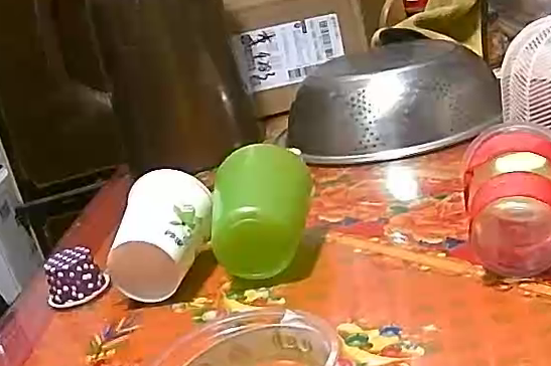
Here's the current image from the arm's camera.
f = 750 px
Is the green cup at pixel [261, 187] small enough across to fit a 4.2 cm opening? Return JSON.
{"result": false}
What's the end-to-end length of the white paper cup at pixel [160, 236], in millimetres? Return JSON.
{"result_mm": 99}
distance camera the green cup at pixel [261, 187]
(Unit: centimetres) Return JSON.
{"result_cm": 48.9}
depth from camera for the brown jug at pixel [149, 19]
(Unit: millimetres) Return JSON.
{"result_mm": 715}
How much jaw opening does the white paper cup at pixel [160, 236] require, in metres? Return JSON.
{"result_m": 0.059}
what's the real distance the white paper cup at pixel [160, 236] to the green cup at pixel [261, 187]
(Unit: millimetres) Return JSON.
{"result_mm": 73}
